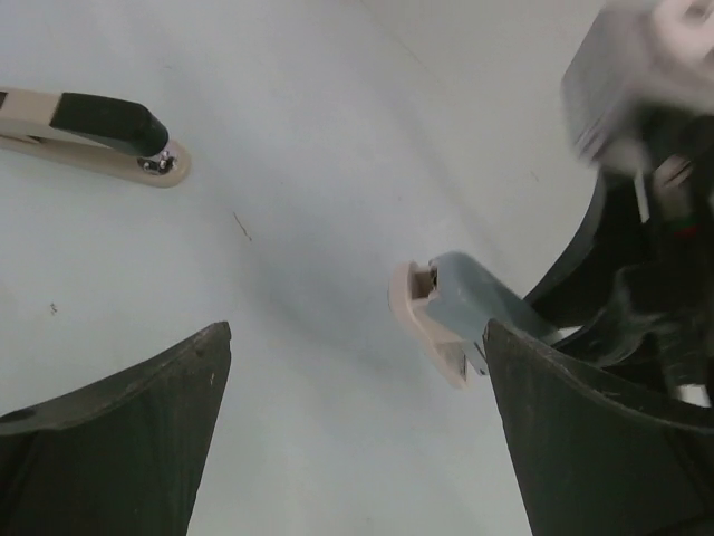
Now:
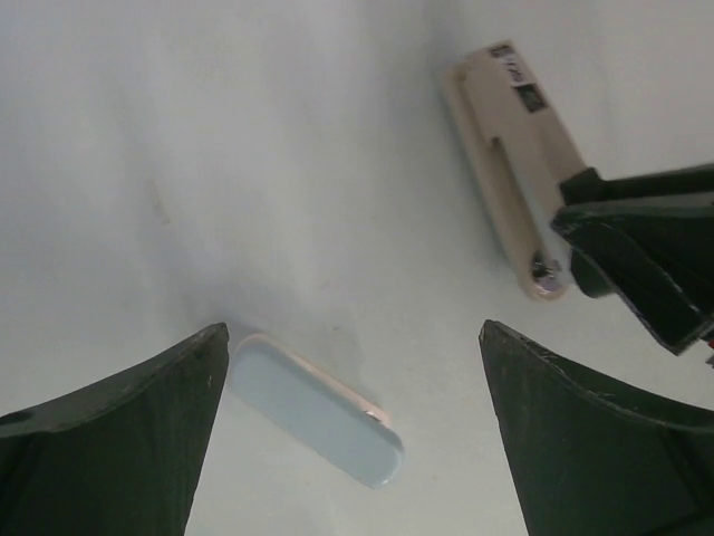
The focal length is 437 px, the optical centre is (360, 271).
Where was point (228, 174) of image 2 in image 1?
[286, 193]
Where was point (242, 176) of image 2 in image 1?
[296, 192]
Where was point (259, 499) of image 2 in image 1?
[375, 446]
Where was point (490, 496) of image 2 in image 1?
hidden
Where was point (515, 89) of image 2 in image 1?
moved
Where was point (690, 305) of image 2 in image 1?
moved
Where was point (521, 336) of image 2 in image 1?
on the gripper
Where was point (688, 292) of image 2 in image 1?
moved
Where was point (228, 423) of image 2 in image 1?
[332, 382]
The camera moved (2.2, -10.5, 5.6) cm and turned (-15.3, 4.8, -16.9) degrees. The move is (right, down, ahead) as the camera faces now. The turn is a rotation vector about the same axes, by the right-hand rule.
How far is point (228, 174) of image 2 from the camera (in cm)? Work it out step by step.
Same point in image 1: (286, 193)
Lens distortion: small
Without the rotation = (286, 193) rotated by (15.3, -4.8, 16.9) degrees = (286, 36)
Shift in y = 36 - 174 = -138 px
Pixels from centre = 36 - 271 = -235 px
Depth = (focal length · move down - pixels from centre · move ahead) / shift = (437 · (-10.5) - (-235) · 5.6) / (-138) = (-4588.5 - (-1316)) / (-138) = -3272.5 / (-138) = 23.7 cm
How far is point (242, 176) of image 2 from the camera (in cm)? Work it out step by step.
Same point in image 1: (296, 192)
Lens distortion: small
Without the rotation = (296, 192) rotated by (15.3, -4.8, 16.9) degrees = (298, 38)
Shift in y = 38 - 176 = -138 px
Pixels from centre = 38 - 271 = -233 px
Depth = (focal length · move down - pixels from centre · move ahead) / shift = (437 · (-10.5) - (-233) · 5.6) / (-138) = (-4588.5 - (-1304.8)) / (-138) = -3283.7 / (-138) = 23.8 cm
